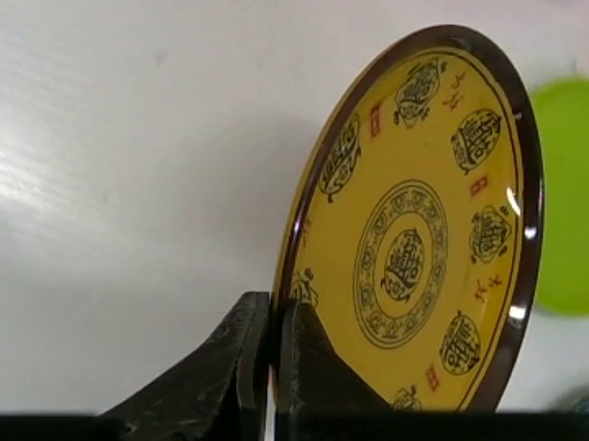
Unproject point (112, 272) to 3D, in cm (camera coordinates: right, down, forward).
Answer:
(-8.1, 2.4, 28.8)

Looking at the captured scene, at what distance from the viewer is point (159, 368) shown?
297 millimetres

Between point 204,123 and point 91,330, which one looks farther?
point 204,123

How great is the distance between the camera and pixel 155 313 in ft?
0.971

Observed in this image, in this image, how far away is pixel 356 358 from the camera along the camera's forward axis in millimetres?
180

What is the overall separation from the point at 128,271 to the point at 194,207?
0.139 feet

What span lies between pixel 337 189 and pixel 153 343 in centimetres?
16.5

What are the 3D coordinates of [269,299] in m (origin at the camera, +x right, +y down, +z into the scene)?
(-0.005, 0.018, 0.143)

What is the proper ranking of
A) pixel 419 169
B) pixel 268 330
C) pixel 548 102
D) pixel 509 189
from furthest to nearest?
1. pixel 548 102
2. pixel 509 189
3. pixel 419 169
4. pixel 268 330

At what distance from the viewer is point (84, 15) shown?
28.3cm

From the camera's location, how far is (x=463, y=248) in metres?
0.213

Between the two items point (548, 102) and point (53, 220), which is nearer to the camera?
point (53, 220)

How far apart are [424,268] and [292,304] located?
79mm

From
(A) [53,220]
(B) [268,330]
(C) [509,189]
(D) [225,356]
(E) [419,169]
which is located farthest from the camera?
(A) [53,220]

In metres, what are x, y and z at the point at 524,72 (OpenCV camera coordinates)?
(0.142, -0.091, 0.398)

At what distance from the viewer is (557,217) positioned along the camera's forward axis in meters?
0.404

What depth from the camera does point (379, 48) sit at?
0.351 metres

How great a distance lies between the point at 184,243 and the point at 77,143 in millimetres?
65

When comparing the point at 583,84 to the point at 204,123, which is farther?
the point at 583,84

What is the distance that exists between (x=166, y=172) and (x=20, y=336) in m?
0.095

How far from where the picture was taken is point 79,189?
28.2 cm

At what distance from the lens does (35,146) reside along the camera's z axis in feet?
0.899

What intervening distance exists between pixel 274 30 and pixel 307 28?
1.9 centimetres
